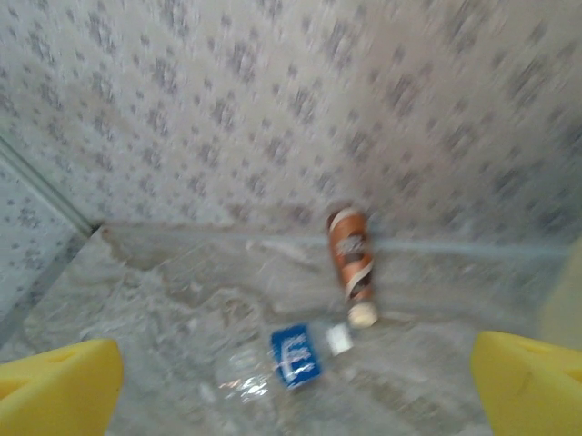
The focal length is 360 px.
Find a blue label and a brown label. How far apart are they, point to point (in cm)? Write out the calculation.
Blue label: at (293, 358), depth ≈ 39.8 cm
Brown label: at (351, 254), depth ≈ 47.8 cm
Offset across the image ≈ 13.4 cm
Depth offset = 47.8 − 39.8 = 8.0 cm
Distance = √(offset across the image² + depth offset²) = √(13.4² + 8.0²) = 15.6 cm
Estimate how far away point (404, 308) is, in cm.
46.2
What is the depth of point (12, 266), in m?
0.697
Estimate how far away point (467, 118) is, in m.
0.381
